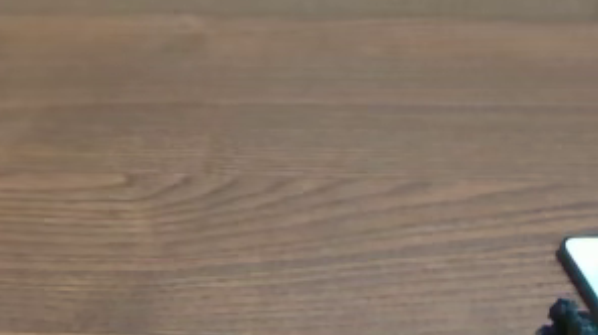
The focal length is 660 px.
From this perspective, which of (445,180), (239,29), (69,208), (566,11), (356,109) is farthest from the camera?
(566,11)

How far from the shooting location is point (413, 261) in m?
0.35

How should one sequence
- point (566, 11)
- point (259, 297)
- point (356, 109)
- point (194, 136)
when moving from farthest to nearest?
point (566, 11) → point (356, 109) → point (194, 136) → point (259, 297)

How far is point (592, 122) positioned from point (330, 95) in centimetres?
18.2

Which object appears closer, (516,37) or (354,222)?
(354,222)

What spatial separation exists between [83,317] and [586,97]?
385 mm

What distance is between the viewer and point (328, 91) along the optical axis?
1.621ft

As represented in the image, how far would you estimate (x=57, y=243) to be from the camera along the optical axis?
1.144ft

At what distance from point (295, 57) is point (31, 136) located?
0.22 meters

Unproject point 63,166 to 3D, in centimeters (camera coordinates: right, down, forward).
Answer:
(-14.9, -0.1, 40.4)

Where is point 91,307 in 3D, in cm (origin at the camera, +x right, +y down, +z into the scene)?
(-10.0, 6.7, 31.4)

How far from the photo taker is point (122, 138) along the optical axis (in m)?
0.43

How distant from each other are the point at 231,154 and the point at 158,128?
59mm

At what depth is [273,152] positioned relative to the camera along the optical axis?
427 mm

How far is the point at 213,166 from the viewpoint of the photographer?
411 mm

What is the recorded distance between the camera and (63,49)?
53.8 cm

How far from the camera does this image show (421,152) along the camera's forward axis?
434 mm

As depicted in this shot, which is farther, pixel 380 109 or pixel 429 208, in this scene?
pixel 380 109

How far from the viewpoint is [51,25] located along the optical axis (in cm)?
57.7

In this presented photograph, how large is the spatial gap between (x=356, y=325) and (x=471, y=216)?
0.11 m

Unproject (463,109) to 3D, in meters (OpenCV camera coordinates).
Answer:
(0.116, -0.042, 0.479)

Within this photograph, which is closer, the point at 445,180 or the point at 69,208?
the point at 69,208

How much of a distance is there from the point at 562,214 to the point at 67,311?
273 mm
